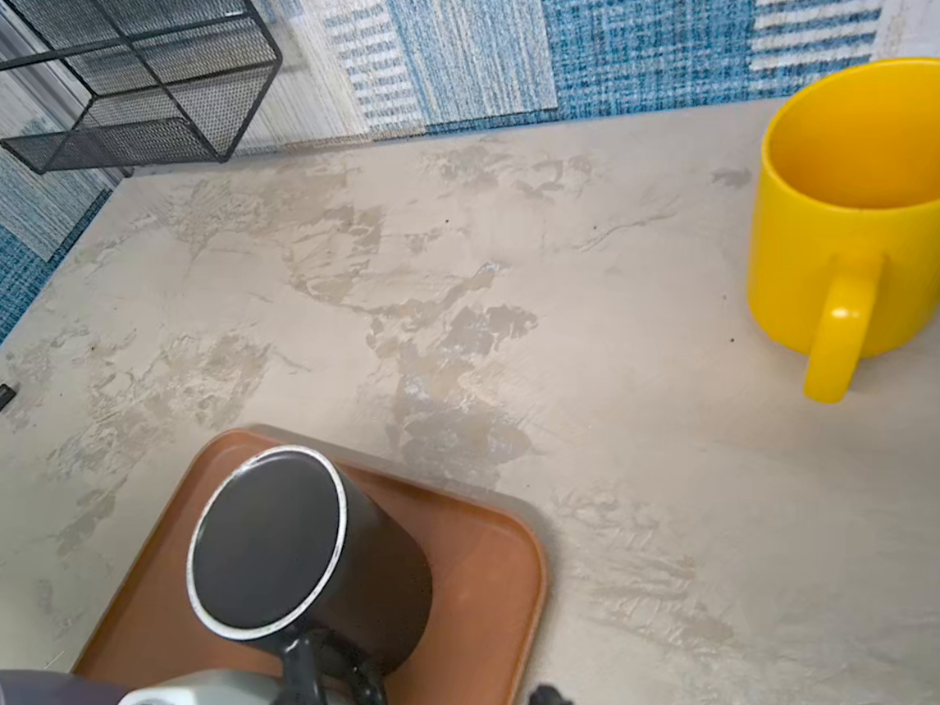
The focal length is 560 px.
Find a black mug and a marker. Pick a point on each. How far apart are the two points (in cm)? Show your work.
Black mug: pixel (308, 578), depth ≈ 21.7 cm
Marker: pixel (2, 397), depth ≈ 57.2 cm
Difference in the image plane ≈ 39.3 cm
Depth difference = 57.2 - 21.7 = 35.5 cm
Total distance = √(difference in the image plane² + depth difference²) = √(39.3² + 35.5²) = 53.0 cm
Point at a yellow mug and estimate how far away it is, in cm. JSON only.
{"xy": [893, 147], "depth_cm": 25.0}
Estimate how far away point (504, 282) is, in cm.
38.6
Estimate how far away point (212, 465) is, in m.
0.41
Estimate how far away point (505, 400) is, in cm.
34.0
